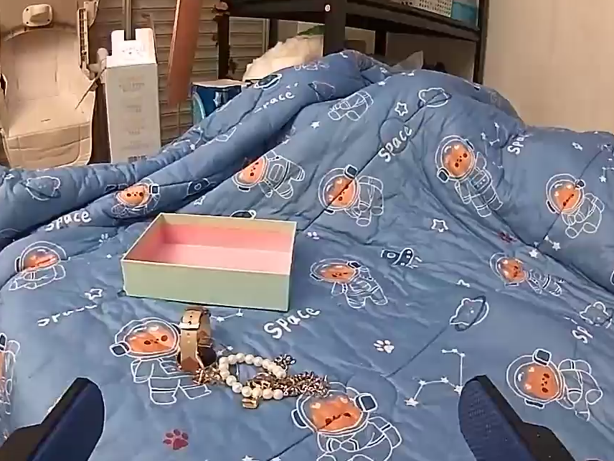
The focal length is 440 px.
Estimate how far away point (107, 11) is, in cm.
150.7
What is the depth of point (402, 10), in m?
1.029
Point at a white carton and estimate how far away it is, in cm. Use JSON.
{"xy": [129, 75], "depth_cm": 84.5}
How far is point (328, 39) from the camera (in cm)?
93.1
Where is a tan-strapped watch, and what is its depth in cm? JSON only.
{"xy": [197, 351], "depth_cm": 40.4}
